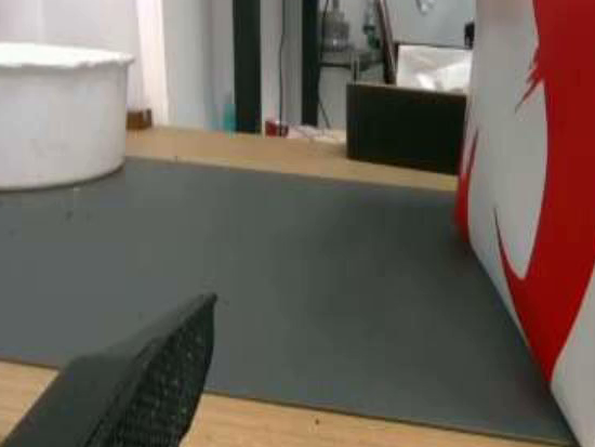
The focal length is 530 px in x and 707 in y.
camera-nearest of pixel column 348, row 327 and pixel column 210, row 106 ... Pixel column 348, row 327.
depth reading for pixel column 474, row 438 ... 8.5 inches.
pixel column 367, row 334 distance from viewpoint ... 11.8 inches.
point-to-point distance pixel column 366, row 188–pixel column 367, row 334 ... 12.1 inches.
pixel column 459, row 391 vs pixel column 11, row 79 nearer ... Pixel column 459, row 391.
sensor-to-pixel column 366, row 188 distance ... 23.5 inches.
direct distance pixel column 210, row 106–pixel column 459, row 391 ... 35.1 inches.
